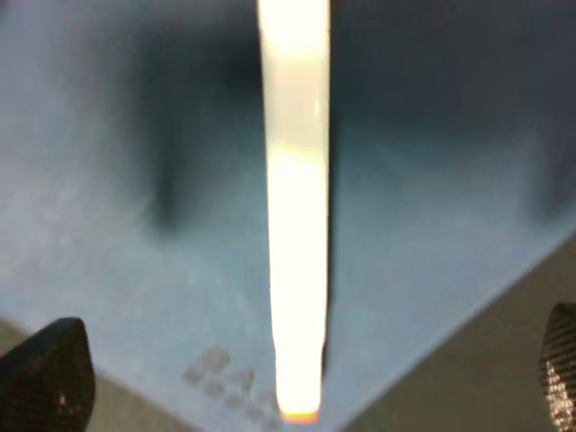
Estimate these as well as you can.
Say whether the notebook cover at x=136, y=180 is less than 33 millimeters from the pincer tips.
No
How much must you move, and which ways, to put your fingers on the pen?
Left by 2 millimeters; up by 17 millimeters; forward by 32 millimeters
